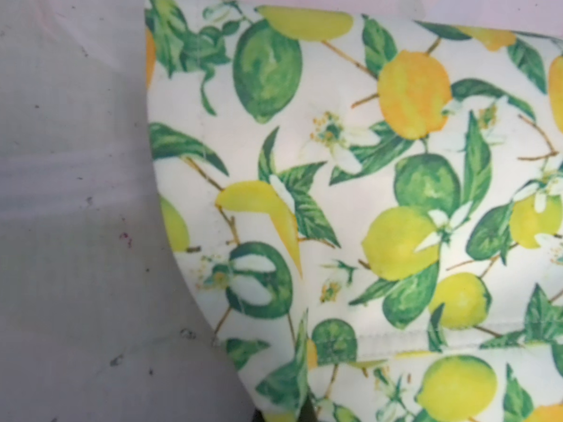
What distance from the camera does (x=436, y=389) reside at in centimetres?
9.6

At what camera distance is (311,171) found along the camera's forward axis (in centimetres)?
8.6

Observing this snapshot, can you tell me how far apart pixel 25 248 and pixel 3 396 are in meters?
0.038

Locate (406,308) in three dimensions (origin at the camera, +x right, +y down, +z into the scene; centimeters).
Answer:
(3.8, 2.8, 9.7)

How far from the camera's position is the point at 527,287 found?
104 millimetres

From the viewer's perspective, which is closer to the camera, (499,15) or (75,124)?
(75,124)

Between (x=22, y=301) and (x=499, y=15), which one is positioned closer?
(x=22, y=301)

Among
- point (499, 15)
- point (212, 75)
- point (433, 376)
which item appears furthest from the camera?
point (499, 15)

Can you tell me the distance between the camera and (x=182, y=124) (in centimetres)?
7.6

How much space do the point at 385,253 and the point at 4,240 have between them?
0.366 ft

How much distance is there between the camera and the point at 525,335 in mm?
104

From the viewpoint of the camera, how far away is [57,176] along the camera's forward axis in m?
0.098

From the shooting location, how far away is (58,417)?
0.292 feet

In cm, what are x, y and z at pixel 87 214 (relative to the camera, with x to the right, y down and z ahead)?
(-6.0, 0.1, 9.8)

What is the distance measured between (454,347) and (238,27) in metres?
0.107

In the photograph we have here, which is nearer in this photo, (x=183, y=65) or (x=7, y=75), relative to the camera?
(x=183, y=65)

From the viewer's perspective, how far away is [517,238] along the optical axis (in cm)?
10.2

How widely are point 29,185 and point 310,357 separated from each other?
0.097 metres

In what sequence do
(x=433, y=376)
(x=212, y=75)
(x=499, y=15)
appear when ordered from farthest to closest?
(x=499, y=15) > (x=433, y=376) > (x=212, y=75)

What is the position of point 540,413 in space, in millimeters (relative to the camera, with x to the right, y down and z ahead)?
(83, 60, 101)

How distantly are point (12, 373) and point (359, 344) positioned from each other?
0.324 ft

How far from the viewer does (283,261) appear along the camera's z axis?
8.1 cm

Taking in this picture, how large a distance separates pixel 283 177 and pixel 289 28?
1.41 inches
